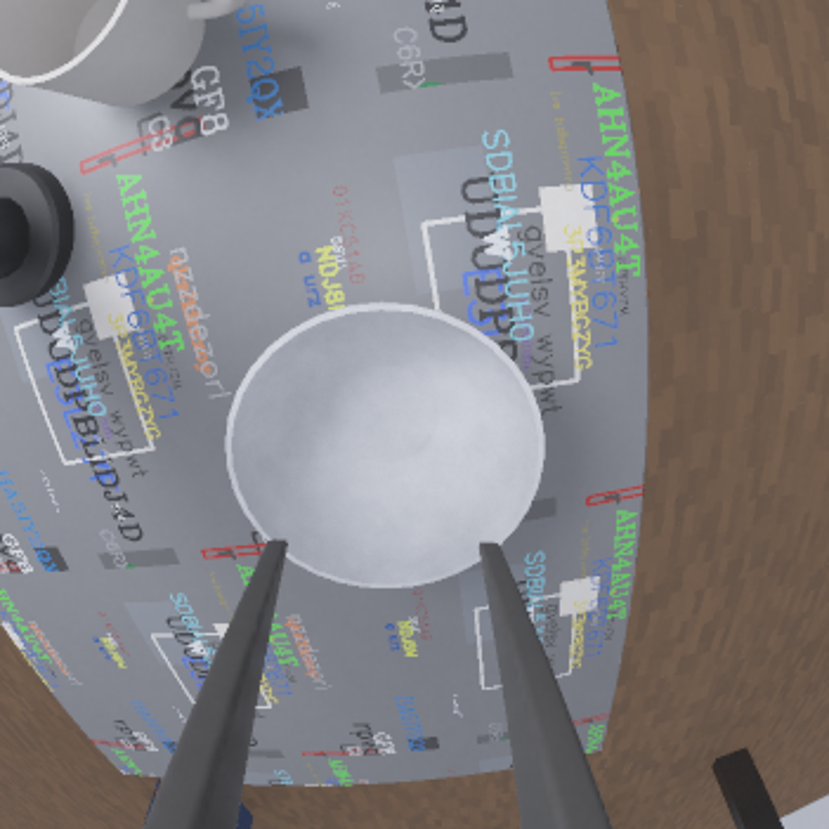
1. Please state the horizontal and vertical adjustment that aligns the gripper's axis with the mug at pixel <72, 17>.
The move is 0.18 m left and 0.23 m up.
2. Determine the left-right offset of pixel <466, 605> from the fingertips.
Roughly 0.06 m right for pixel <466, 605>.
3. If the gripper were to line up with pixel <457, 235>, would it shift left or right?
Should be right.
4. pointing at pixel <619, 133>: required horizontal and vertical move
Adjust 0.13 m right and 0.15 m up.
5. How much farther forward along the gripper's axis is the mug at pixel <72, 17> than the fingertips?
Approx. 0.14 m.
6. tool tip to the bowl at pixel <386, 445>, distance please
My estimate: 0.15 m.
